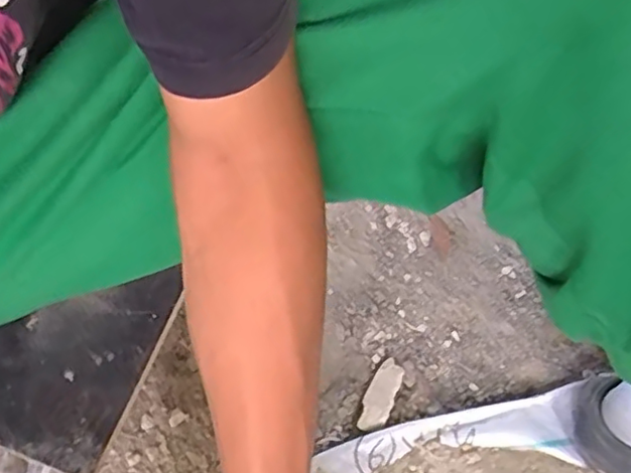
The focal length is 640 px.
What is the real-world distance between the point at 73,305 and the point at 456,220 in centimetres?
41.2

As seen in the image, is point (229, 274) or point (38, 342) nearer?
point (229, 274)

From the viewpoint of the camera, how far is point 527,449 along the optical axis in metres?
0.583

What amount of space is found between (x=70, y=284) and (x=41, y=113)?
131 millimetres

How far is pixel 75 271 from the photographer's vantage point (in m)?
0.411

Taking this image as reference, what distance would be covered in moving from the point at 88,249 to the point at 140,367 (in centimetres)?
13.4

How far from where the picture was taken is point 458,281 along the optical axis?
681mm

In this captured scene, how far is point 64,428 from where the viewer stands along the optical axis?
47.0 centimetres

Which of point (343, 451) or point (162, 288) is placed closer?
point (162, 288)

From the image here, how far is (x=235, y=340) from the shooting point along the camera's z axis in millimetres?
308

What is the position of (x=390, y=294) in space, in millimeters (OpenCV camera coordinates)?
(79, 61, 671)

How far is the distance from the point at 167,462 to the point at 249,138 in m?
0.405

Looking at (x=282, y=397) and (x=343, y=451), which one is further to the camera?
(x=343, y=451)

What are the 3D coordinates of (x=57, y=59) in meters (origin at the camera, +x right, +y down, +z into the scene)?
(-0.135, -0.093, 0.333)

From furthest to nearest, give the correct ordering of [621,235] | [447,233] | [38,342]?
[447,233], [38,342], [621,235]

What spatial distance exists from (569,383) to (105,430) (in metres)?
0.429

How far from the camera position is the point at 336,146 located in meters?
0.336

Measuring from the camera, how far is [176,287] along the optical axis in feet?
1.696

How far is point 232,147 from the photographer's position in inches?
11.11

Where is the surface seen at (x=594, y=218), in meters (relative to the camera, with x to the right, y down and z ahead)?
(0.150, -0.009, 0.342)

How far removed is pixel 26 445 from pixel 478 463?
1.228 ft

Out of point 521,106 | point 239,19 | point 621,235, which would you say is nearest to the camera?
point 239,19

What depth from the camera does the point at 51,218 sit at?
0.365m
